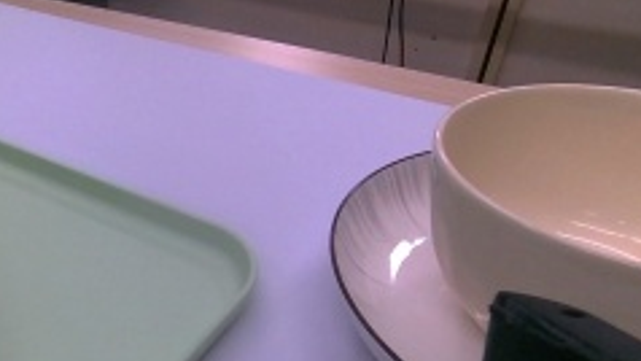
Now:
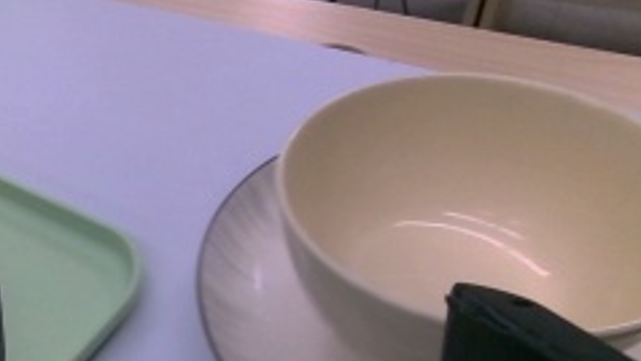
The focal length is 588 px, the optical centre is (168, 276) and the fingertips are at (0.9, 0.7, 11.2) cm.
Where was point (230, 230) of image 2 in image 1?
[350, 228]
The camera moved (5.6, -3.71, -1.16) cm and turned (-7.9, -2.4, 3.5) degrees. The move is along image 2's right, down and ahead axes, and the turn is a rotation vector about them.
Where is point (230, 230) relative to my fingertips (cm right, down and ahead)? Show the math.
Match in image 1: (350, 228)
Lens distortion: small
With the camera's turn undone = (350, 228) rotated by (7.9, 2.4, -3.5) degrees = (376, 131)
Disparity in x = 376 - 230 = 146 px
Pixels from centre = 376 - 168 = 208 px
Depth = (focal length · move right - pixels from centre · move ahead) / disparity = (588 · 5.6 - 208 · (-1.16)) / 146 = (3292.8 - (-241.28)) / 146 = 3534.08 / 146 = 24.2 cm
Right of the camera = (x - centre x) · depth / focal length = (230 - 168) · 24.2 / 588 = 2.6 cm
Down from the camera = (y - centre y) · depth / focal length = (230 - 276) · 24.2 / 588 = -1.9 cm
Offset = (right, down, depth) - fingertips = (2.6, -1.9, 24.2) - (0.9, 0.7, 11.2) = (1.7, -2.6, 13.0) cm
Would closing now pinch that exact spot? no
